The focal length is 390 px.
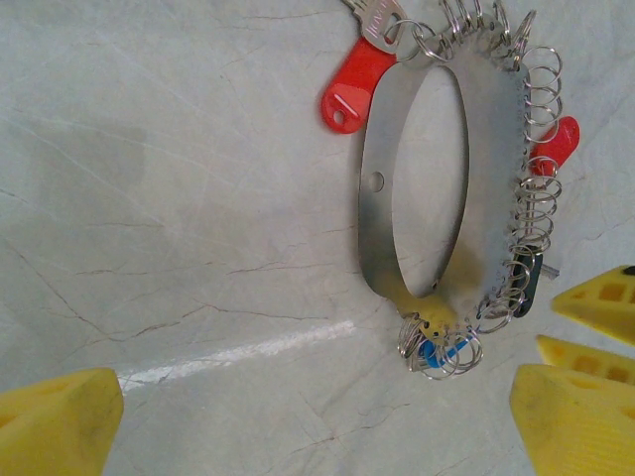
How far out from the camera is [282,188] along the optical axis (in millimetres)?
162

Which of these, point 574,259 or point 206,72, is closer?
point 206,72

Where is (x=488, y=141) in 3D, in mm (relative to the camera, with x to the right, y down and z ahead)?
(98, -54, 214)

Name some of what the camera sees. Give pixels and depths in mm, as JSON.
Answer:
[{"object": "red-headed key", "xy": [352, 88], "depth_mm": 167}, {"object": "black key", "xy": [527, 283], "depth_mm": 252}, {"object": "blue key", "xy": [434, 357], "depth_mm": 223}]

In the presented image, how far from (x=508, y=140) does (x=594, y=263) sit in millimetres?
145

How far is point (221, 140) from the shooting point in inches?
5.80

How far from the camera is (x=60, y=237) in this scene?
12.8cm

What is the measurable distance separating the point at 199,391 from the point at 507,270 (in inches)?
7.58

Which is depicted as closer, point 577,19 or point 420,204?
point 420,204

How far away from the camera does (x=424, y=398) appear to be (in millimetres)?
228

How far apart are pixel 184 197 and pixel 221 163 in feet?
0.064

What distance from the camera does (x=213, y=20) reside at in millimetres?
138

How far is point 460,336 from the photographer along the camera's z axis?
0.757 ft

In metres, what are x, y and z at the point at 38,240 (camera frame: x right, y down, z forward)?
(-0.089, 0.000, 0.126)

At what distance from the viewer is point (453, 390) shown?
0.788 ft

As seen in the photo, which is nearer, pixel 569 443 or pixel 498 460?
pixel 569 443

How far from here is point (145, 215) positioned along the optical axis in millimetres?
140

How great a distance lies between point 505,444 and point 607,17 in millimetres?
295
